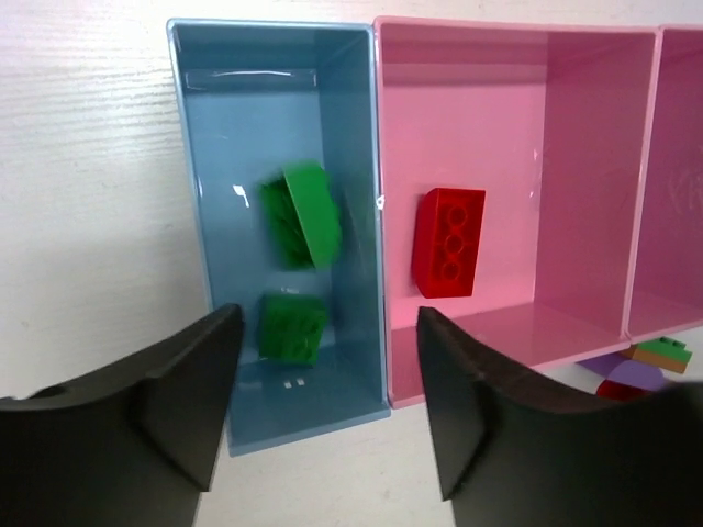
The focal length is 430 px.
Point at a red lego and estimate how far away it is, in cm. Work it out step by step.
Pixel: (450, 213)
Edges: (439, 297), (453, 189)
Size in pixels = sqrt((453 - 439)^2 + (297 - 189)^2) = 109 px
True size ≈ 6.3 cm
Depth = focal length * true size / size in pixels = 430 * 6.3 / 109 = 24.9 cm
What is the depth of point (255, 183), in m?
0.23
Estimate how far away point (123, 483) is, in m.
0.07
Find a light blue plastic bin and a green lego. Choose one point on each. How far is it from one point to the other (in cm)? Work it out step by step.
Light blue plastic bin: pixel (275, 96), depth ≈ 22.2 cm
Green lego: pixel (293, 318), depth ≈ 22.7 cm
Difference in the image plane ≈ 11.6 cm
Depth difference = 22.7 - 22.2 = 0.5 cm
Distance = sqrt(difference in the image plane^2 + depth difference^2) = sqrt(11.6^2 + 0.5^2) = 11.6 cm
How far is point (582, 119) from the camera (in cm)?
25.0
